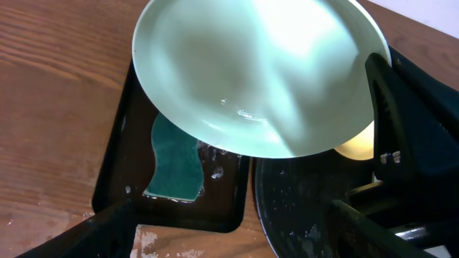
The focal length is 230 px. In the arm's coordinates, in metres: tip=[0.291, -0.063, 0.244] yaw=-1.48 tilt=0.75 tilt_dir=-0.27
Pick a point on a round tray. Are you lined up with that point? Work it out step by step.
Round tray: at (301, 222)
Spot straight below the gripper: (174, 192)
Offset right in the image: about 0.204 m
Offset up in the image: about -0.047 m
Image right, in the arm's axes = (cos(yaw), sin(yaw)) = (cos(-1.48), sin(-1.48)) = (0.091, -0.996)
Image up, in the arm's axes = (-sin(yaw), cos(yaw)) = (0.996, 0.091)
Move = offset right * image right + offset up * image up = 0.204 * (0.091, -0.996) + (-0.047) * (0.996, 0.091) = (-0.028, -0.207) m
New position = tip + move = (0.291, -0.063) + (-0.028, -0.207) = (0.263, -0.270) m
Distance to move = sqrt((-0.028)^2 + (-0.207)^2) = 0.209 m
Lined up (within 0.02 m)? 0.209 >= 0.02, so no
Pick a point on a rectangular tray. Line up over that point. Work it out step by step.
Rectangular tray: at (115, 151)
Spot straight below the gripper: (174, 192)
Offset right in the image: about -0.081 m
Offset up in the image: about 0.053 m
Image right, in the arm's axes = (cos(yaw), sin(yaw)) = (cos(-1.48), sin(-1.48)) = (0.091, -0.996)
Image up, in the arm's axes = (-sin(yaw), cos(yaw)) = (0.996, 0.091)
Move = offset right * image right + offset up * image up = -0.081 * (0.091, -0.996) + 0.053 * (0.996, 0.091) = (0.045, 0.085) m
New position = tip + move = (0.291, -0.063) + (0.045, 0.085) = (0.336, 0.022) m
Distance to move = sqrt(0.045^2 + 0.085^2) = 0.096 m
Lined up already (within 0.02 m)? 0.096 >= 0.02, so no
